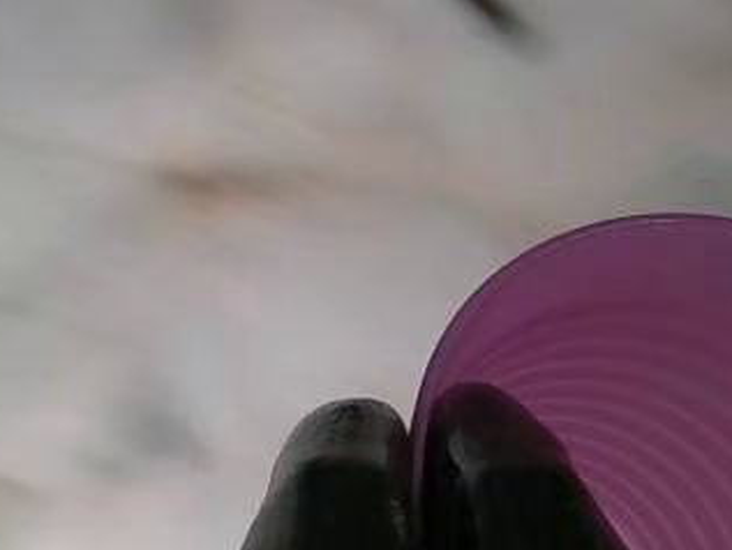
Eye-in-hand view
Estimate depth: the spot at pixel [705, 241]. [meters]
0.126 m from the camera.
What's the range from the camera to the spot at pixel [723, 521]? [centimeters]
I'd estimate 13.8 cm.
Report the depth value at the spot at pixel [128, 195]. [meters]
That's 0.915 m.
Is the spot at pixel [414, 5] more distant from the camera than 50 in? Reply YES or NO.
NO
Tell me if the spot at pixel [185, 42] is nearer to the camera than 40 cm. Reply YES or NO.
NO
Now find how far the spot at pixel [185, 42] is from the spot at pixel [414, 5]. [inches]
Just about 9.3 in.
